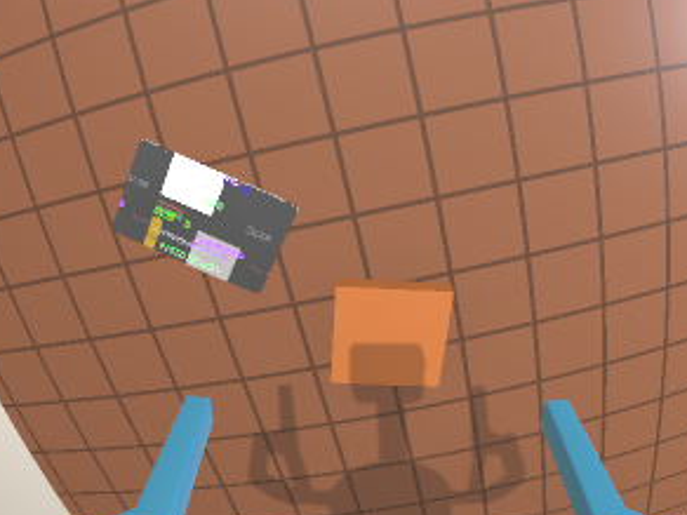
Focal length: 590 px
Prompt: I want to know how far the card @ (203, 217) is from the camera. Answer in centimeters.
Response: ~29 centimeters

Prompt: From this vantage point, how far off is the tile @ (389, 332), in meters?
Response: ~0.30 meters

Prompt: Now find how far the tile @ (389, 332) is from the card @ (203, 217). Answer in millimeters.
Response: ~112 millimeters

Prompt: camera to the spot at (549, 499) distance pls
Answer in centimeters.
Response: ~37 centimeters

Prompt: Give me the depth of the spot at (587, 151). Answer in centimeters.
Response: ~27 centimeters

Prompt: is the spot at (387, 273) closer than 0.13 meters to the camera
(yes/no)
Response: No

